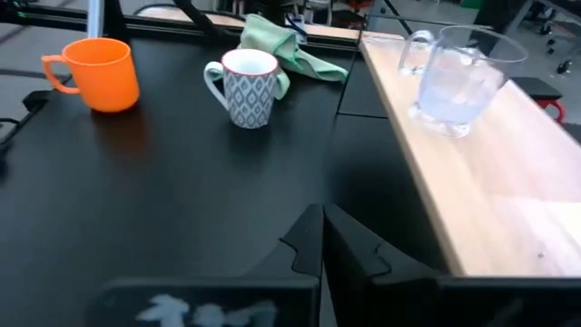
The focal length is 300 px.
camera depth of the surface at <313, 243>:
3 inches
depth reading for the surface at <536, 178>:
10 inches
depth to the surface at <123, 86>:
18 inches
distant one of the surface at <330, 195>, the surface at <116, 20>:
the surface at <116, 20>
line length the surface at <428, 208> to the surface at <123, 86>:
18 inches
